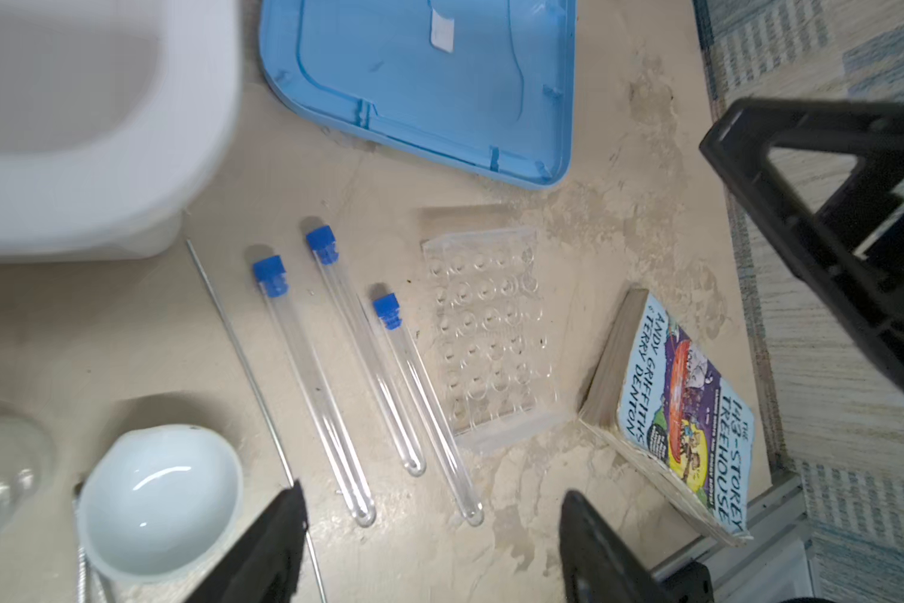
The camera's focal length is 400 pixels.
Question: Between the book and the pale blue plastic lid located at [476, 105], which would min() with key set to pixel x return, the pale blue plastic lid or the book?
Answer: The pale blue plastic lid

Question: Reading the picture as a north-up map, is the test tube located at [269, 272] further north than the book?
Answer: Yes

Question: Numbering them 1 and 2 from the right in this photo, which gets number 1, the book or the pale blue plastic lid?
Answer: The book

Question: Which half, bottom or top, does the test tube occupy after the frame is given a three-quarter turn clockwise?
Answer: Bottom

